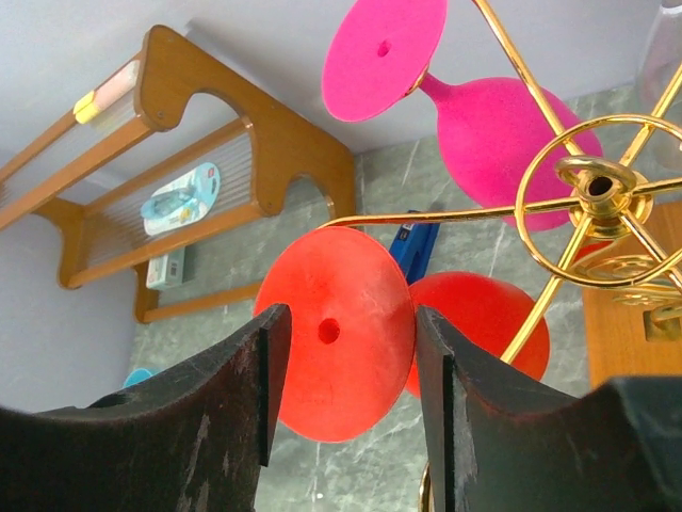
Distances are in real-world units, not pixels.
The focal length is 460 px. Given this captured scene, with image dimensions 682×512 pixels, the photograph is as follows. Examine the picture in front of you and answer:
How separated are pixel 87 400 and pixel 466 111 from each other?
888mm

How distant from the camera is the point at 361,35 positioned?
22.1 centimetres

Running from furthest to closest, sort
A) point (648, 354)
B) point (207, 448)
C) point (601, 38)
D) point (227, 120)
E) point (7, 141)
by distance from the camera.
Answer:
1. point (7, 141)
2. point (227, 120)
3. point (601, 38)
4. point (648, 354)
5. point (207, 448)

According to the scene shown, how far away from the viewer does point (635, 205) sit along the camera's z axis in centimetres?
13.8

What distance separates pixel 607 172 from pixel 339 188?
505 mm

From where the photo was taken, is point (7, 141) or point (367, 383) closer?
point (367, 383)

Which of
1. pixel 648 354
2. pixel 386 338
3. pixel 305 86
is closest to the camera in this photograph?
pixel 386 338

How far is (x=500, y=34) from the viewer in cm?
17.3

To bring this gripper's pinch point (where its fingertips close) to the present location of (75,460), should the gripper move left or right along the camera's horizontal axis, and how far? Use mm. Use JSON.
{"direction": "left", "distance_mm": 31}

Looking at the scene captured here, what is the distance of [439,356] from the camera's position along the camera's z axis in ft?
0.321

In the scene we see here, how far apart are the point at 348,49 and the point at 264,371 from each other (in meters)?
0.170

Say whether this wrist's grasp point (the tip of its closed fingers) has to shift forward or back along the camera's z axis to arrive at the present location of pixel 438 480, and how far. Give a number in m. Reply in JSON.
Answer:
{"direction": "back", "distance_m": 0.048}

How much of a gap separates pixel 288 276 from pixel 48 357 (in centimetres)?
84.3

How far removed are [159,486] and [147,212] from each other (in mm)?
638

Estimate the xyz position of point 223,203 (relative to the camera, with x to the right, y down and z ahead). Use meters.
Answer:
(-0.140, -0.063, 0.564)

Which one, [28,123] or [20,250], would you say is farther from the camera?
[20,250]

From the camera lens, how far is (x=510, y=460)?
2.09 inches

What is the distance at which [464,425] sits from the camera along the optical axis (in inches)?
2.92

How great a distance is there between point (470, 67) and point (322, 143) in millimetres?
215

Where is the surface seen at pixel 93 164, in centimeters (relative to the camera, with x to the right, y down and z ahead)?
(-25.4, -9.4, 49.0)

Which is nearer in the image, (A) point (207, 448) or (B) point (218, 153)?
(A) point (207, 448)

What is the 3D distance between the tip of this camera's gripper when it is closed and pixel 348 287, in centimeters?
0.8

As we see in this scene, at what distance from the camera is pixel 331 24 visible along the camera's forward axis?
43.0 centimetres

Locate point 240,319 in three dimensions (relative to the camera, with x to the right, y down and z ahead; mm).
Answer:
(-156, 99, 737)

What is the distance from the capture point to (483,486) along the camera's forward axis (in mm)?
65

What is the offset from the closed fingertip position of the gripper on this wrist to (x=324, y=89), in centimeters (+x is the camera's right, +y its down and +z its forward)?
(-1.2, -10.0, 7.9)

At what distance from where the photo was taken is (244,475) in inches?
3.91
